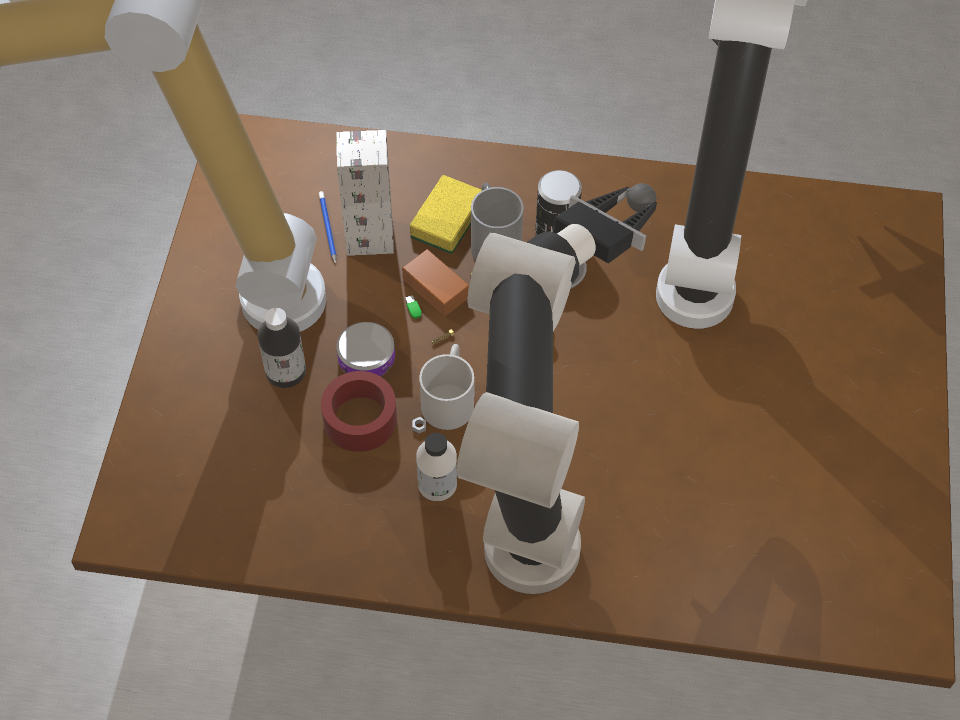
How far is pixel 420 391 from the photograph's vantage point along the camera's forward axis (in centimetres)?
217.7

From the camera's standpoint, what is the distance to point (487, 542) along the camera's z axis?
201.7 centimetres

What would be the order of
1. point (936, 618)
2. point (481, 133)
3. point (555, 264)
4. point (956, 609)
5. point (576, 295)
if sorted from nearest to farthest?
point (555, 264) → point (936, 618) → point (576, 295) → point (956, 609) → point (481, 133)

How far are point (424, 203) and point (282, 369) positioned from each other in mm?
376

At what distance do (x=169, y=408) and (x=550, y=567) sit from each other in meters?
0.609

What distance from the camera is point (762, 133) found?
10.948 feet

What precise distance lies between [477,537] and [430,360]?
0.261 metres

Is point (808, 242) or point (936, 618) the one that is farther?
point (808, 242)

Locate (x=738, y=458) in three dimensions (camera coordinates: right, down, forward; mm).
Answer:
(369, 141, 2185)

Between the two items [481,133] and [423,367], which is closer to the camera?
[423,367]

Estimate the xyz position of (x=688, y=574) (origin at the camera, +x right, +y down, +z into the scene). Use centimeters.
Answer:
(28.4, 29.2, 208.7)

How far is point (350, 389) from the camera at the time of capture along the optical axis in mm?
2213

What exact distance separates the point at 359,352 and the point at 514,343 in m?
0.511

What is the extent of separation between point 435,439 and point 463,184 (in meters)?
0.520

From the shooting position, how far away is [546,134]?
3.332 meters

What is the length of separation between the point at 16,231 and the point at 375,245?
115.5 centimetres

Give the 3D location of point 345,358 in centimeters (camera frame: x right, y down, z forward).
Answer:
(-19.6, -0.2, 223.1)

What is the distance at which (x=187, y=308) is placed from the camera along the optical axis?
2.320m

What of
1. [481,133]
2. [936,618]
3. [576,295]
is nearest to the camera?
[936,618]

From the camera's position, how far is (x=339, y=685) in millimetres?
2653

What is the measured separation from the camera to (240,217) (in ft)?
6.890

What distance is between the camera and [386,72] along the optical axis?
3.428m

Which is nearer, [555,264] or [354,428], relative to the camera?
[555,264]
